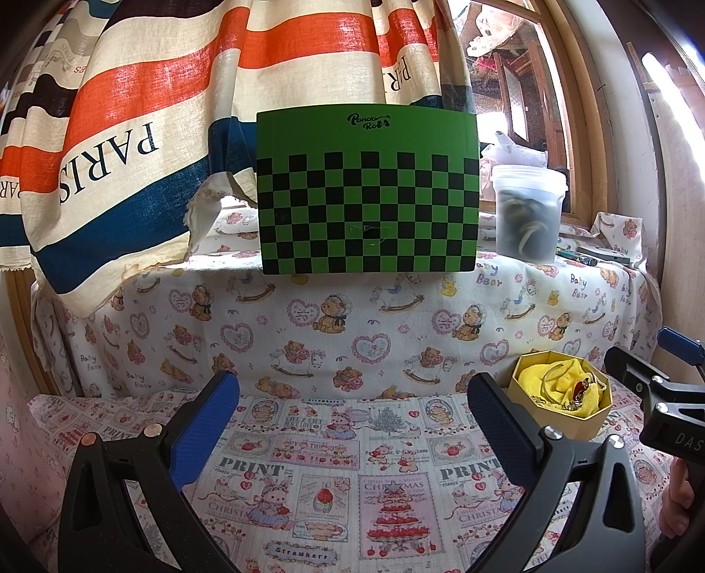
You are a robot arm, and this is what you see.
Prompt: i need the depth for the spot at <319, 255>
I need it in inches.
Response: 7.9 inches.

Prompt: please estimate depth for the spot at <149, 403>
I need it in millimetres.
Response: 237 millimetres.

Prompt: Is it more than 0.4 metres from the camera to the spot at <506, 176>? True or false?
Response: False.

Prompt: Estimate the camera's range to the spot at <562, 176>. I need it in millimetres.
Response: 206 millimetres.

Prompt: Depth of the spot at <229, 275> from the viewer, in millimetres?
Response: 229 millimetres.

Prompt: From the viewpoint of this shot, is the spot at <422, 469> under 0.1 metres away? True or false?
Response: False.

